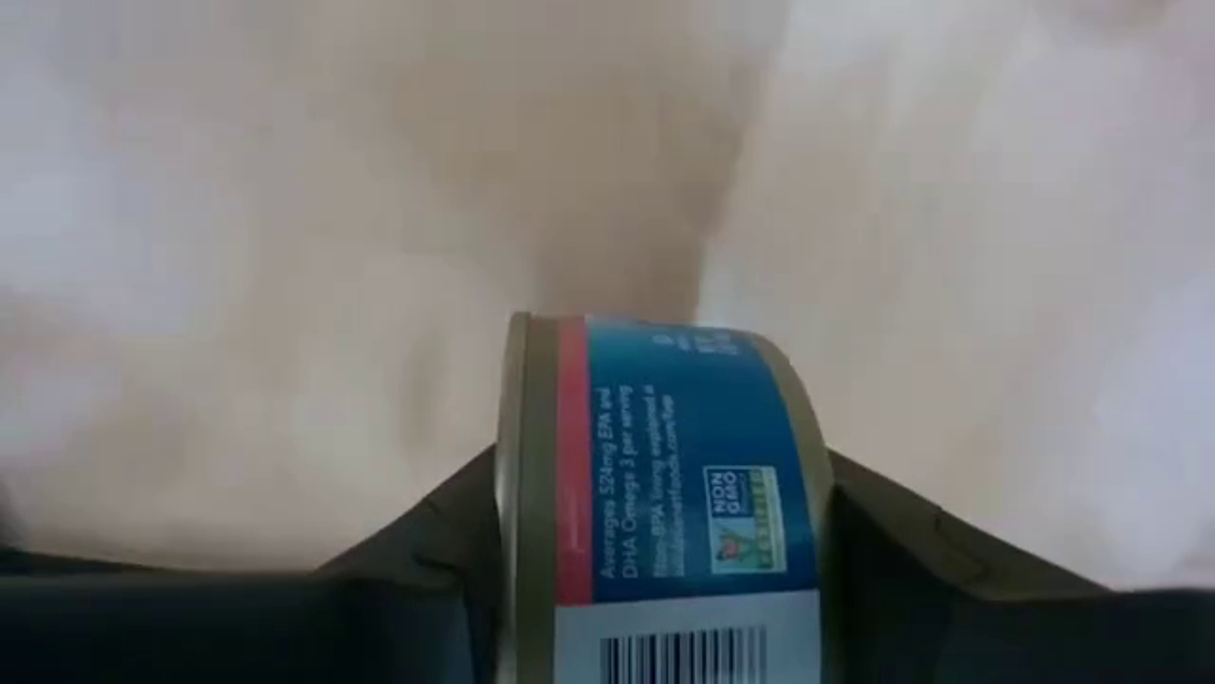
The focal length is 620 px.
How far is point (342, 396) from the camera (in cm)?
16.6
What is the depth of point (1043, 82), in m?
0.129
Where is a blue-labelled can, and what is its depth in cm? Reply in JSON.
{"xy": [663, 474], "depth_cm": 7.2}
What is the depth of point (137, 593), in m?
0.034
